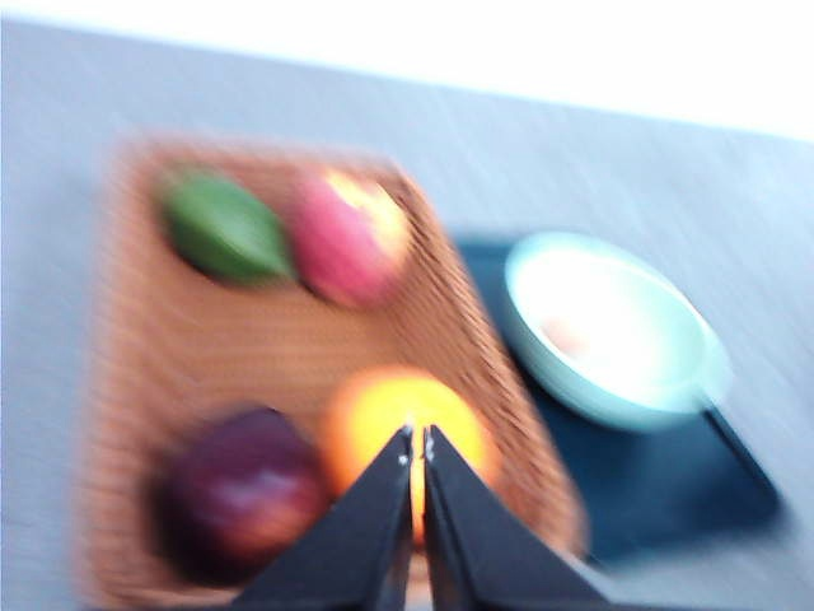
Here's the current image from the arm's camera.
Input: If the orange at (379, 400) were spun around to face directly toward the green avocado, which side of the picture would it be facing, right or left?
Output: left
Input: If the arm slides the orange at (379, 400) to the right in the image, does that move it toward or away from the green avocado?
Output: away from
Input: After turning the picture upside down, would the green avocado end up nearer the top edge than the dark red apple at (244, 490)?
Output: no
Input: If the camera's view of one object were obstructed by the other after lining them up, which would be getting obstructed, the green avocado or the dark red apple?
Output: the green avocado
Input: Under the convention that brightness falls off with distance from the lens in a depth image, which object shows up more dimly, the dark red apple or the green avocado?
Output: the green avocado
